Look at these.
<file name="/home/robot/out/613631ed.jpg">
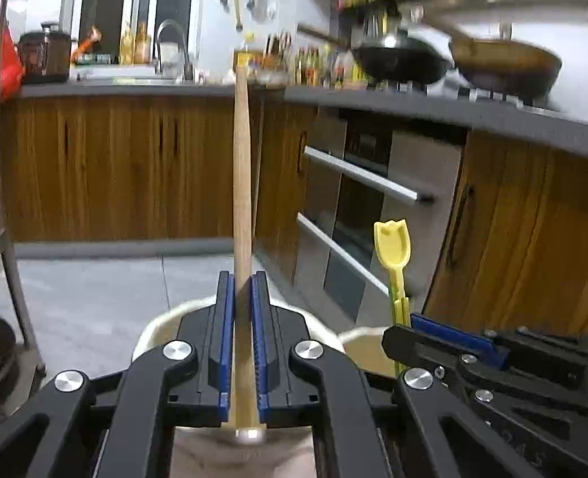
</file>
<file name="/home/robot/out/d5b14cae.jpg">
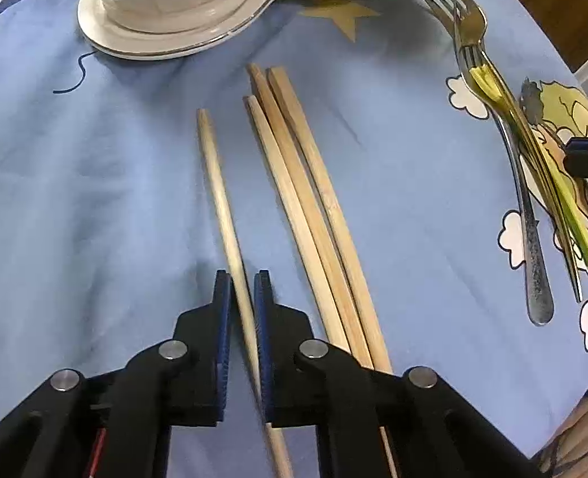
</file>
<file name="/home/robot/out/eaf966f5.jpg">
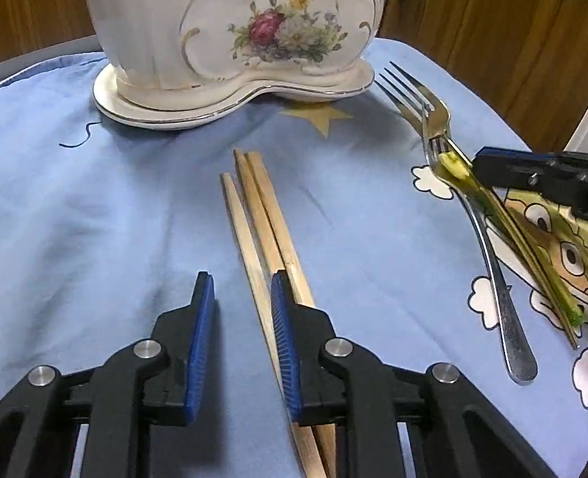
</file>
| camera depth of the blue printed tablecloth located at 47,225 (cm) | 12.3 |
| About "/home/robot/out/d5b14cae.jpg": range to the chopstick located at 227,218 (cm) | 12.9 |
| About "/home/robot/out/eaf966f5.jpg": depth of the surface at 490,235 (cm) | 17.4 |
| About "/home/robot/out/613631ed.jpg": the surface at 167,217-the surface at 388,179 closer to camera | surface at 388,179 |
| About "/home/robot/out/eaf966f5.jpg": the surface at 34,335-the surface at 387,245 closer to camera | surface at 34,335 |
